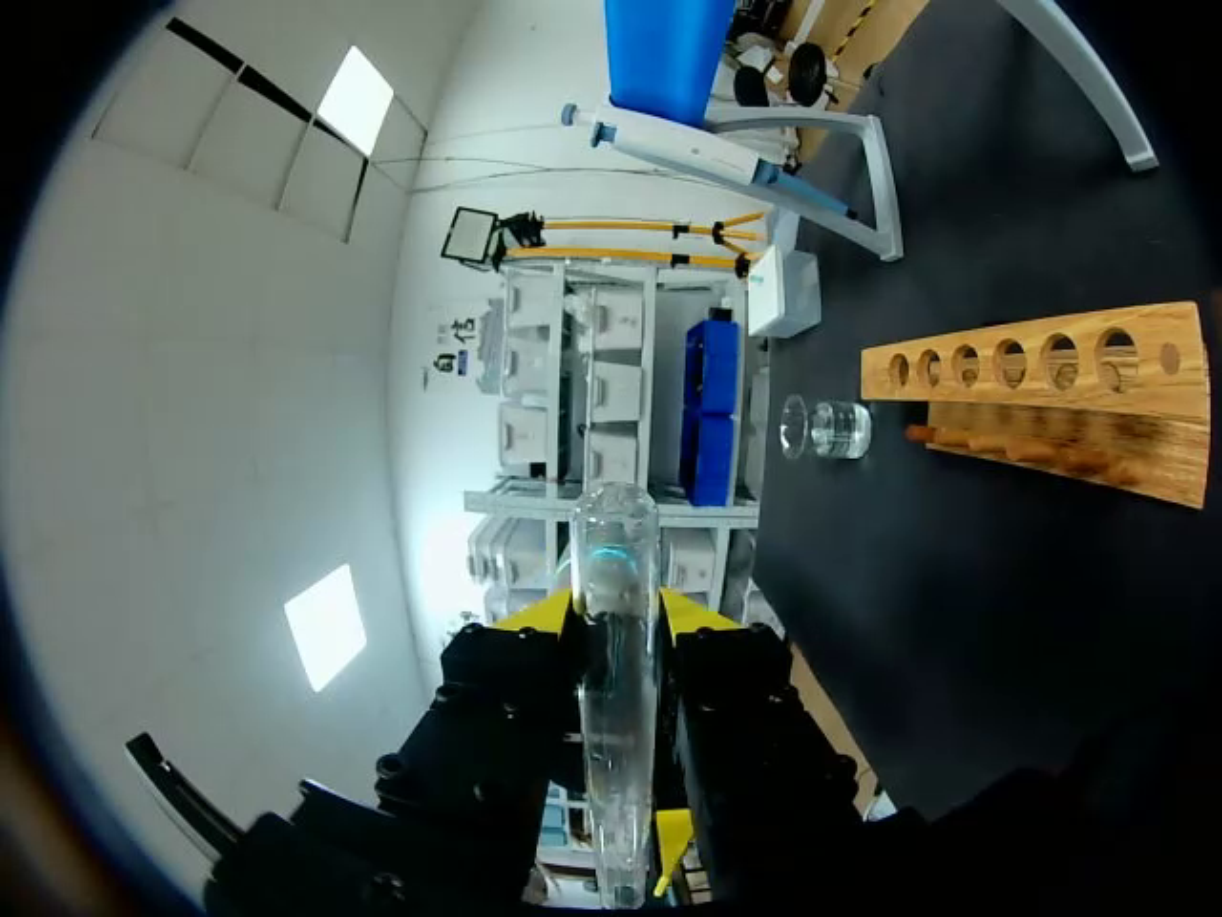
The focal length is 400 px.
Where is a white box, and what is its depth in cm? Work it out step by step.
Position in the image: (613, 383)
Edges: (614, 363), (614, 421)
Apparent size = 421 - 363 = 58 px
Actual size ≈ 24.9 cm
Distance = focal length * actual size / apparent size = 400 * 24.9 / 58 = 171.7 cm
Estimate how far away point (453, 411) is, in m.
2.386
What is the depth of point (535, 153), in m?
2.137
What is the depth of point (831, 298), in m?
0.431
